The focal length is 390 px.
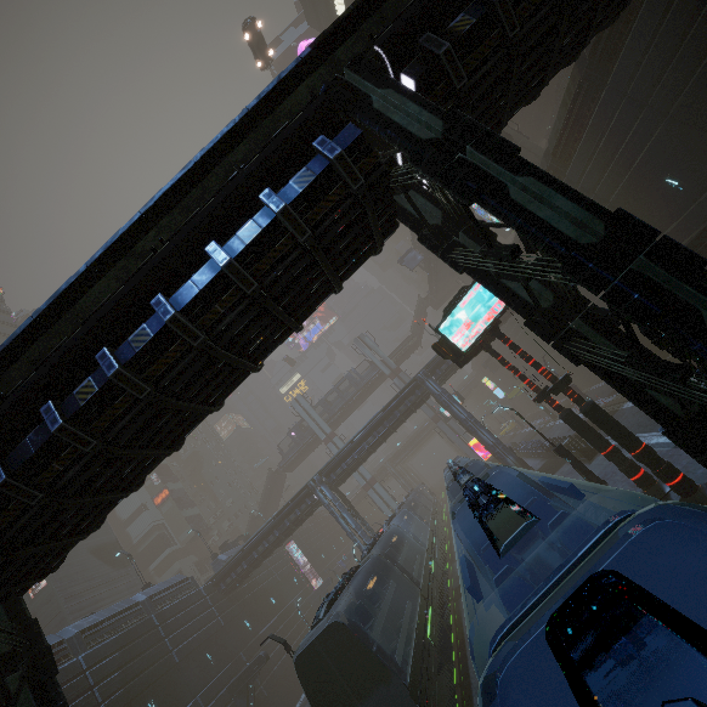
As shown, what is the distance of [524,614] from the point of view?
337 centimetres

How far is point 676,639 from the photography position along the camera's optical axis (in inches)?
53.2

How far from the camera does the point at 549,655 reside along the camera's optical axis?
290cm

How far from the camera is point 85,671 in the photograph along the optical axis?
22.0 m

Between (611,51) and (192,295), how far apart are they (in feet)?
66.9

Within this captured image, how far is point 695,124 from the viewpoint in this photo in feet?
52.3

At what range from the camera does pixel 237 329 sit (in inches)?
287

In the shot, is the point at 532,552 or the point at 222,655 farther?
the point at 222,655

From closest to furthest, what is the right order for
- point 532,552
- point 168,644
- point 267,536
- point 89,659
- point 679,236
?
1. point 532,552
2. point 679,236
3. point 89,659
4. point 168,644
5. point 267,536

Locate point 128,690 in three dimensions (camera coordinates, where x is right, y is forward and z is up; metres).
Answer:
(-13.26, 22.80, -19.75)

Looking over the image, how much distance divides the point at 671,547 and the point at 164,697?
1286 inches

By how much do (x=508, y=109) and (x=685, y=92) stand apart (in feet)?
40.5

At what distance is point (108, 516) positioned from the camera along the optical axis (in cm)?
6644

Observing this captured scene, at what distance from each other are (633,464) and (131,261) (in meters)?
16.9

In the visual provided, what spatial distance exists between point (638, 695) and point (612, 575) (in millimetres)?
1123

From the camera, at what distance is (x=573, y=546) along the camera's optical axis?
18.2ft

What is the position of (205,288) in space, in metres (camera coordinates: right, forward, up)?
(-2.62, 6.77, 1.15)

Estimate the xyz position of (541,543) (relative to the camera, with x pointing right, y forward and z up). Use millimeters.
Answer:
(4394, 9338, -4457)

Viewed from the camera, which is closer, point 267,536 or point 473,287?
point 473,287

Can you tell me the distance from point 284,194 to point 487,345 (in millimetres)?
12131

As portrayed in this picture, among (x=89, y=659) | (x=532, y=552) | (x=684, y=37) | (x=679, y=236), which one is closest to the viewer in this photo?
(x=532, y=552)

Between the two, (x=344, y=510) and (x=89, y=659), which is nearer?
(x=89, y=659)

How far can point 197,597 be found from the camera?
32.4m
